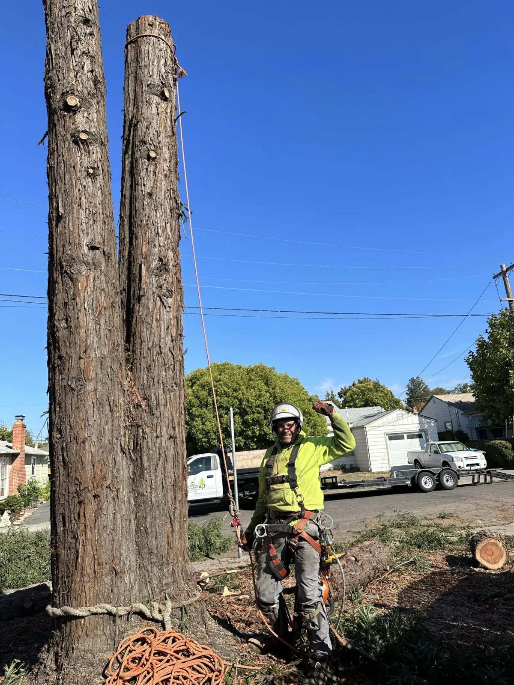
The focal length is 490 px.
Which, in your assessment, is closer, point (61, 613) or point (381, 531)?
point (61, 613)

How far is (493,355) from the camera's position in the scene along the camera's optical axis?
81.4 feet

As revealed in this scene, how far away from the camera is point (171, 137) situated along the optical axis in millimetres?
4090

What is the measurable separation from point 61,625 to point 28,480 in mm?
28880

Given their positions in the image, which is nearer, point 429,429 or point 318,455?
point 318,455

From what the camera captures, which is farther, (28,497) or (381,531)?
(28,497)

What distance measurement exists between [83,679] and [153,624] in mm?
481

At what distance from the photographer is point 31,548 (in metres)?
7.46

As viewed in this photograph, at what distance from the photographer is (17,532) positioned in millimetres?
8969

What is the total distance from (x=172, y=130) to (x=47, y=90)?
0.98 meters

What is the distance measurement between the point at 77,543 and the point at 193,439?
19.2 m

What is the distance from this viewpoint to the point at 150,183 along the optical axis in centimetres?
390

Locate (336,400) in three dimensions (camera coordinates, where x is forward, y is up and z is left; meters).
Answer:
(55.75, -6.60, -8.97)

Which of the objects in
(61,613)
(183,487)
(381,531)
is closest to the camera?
(61,613)

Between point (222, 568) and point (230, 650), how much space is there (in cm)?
363

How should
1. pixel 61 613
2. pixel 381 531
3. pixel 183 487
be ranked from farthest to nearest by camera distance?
1. pixel 381 531
2. pixel 183 487
3. pixel 61 613

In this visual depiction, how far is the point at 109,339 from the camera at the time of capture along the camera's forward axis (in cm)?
337

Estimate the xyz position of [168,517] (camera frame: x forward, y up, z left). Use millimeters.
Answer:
(3467, -1228, 618)

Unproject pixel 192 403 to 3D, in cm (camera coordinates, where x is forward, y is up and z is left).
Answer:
(2248, -280, 295)

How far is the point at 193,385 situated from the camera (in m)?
23.7

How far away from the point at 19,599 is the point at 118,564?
262 centimetres

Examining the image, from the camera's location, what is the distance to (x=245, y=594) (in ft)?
16.7

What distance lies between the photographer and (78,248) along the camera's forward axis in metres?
3.36
